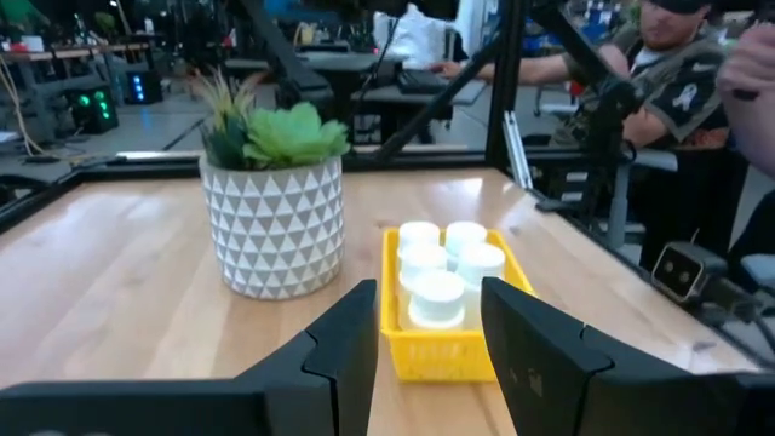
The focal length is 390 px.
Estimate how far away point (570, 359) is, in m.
0.062
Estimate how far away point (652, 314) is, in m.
0.364
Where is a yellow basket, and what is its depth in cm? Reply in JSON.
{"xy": [440, 356], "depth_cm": 26.3}
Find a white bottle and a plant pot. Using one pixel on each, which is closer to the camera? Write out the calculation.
White bottle: pixel (437, 308), depth ≈ 26.5 cm
Plant pot: pixel (275, 207), depth ≈ 33.2 cm
Compare the depths: 26.5 < 33.2
Answer: white bottle
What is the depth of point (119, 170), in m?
0.663
